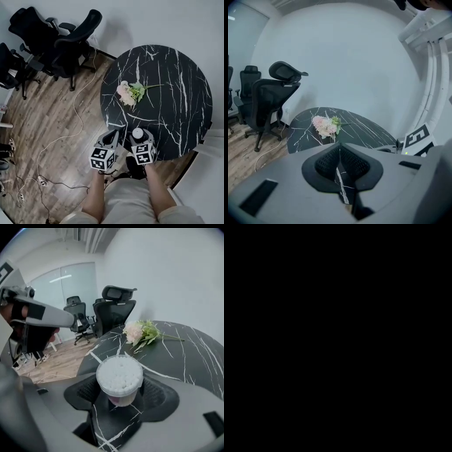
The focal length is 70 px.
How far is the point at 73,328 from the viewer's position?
5.510 ft

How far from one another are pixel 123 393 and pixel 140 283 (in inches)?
43.94

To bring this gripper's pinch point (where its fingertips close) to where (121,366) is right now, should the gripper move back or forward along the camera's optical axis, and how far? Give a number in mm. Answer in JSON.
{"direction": "back", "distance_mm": 24}

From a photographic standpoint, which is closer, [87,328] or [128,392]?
[128,392]

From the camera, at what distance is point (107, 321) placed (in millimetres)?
832

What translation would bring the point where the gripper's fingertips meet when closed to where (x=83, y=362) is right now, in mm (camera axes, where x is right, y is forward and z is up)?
(-104, 106, -22)

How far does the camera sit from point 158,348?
0.214 meters

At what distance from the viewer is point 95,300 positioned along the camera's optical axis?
2.046 meters

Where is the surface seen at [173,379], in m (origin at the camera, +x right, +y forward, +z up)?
(0.150, 0.106, -0.098)

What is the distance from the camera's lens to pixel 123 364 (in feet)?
0.272

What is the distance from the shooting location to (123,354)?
0.215 metres

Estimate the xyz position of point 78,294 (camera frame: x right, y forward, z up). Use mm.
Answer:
(-1148, 1839, 1491)

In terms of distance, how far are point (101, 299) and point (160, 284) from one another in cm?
187.3

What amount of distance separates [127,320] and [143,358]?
1235mm

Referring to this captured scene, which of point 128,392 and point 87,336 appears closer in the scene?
point 128,392

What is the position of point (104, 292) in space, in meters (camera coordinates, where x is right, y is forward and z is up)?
(-0.084, 0.534, 0.439)

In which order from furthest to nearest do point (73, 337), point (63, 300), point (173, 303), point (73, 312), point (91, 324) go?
point (73, 337) > point (63, 300) > point (73, 312) > point (91, 324) > point (173, 303)

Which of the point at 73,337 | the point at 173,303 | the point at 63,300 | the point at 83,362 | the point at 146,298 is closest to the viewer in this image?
the point at 83,362

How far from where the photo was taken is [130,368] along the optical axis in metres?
0.077

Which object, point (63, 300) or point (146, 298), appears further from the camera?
point (63, 300)

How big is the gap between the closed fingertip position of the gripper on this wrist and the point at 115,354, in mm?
119

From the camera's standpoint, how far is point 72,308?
1.434 metres

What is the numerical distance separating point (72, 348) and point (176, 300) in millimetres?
2287

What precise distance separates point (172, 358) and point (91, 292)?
8.541ft

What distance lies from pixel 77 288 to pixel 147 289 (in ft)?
7.174

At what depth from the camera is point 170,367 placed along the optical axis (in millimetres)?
135

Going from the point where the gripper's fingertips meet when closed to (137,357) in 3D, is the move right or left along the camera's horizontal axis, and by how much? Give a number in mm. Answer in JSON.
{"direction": "right", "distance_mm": 76}
